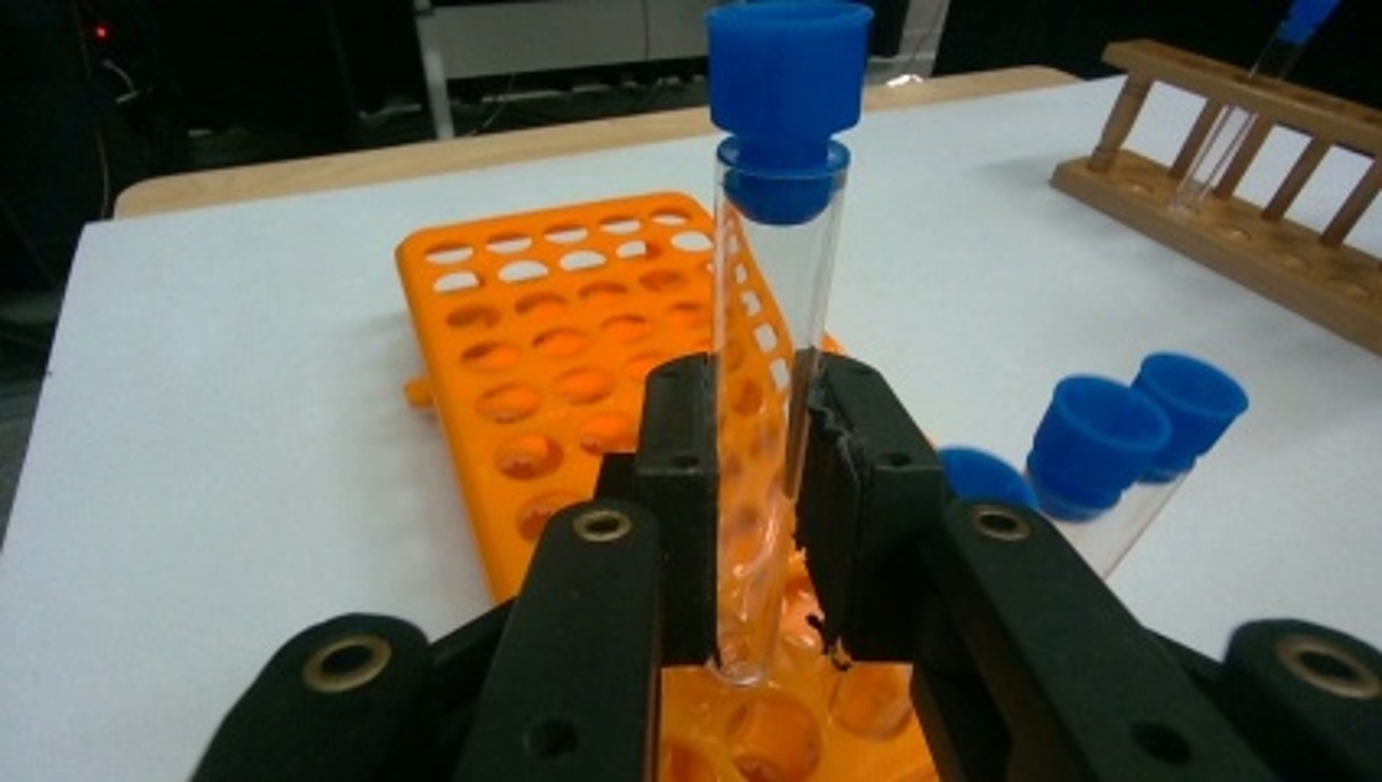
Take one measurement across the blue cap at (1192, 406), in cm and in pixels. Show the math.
Real size ≈ 1.7 cm
Edge pixels: (1187, 356), (1198, 457)
Apparent size = √((1198 - 1187)² + (457 - 356)²) = 102 px
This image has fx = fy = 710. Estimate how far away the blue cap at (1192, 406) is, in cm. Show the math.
Depth = focal length × real size / apparent size = 710 × 1.7 / 102 = 11.8 cm
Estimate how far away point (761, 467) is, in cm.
8.5
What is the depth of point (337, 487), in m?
0.237
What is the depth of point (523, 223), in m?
0.281
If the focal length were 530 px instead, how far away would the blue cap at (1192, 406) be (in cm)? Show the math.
Depth = focal length × real size / apparent size = 530 × 1.7 / 102 = 8.8 cm
